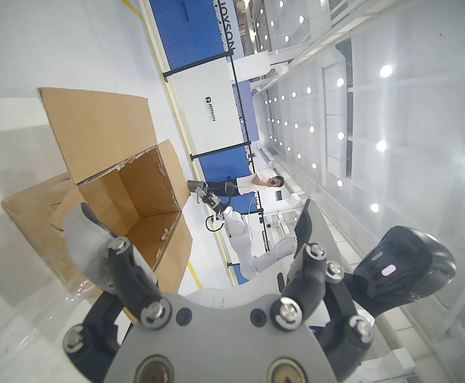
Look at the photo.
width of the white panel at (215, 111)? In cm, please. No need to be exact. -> 92 centimetres.
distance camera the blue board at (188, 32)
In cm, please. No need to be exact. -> 240 centimetres.
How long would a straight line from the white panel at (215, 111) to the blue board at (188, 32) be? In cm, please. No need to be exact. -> 115 centimetres.
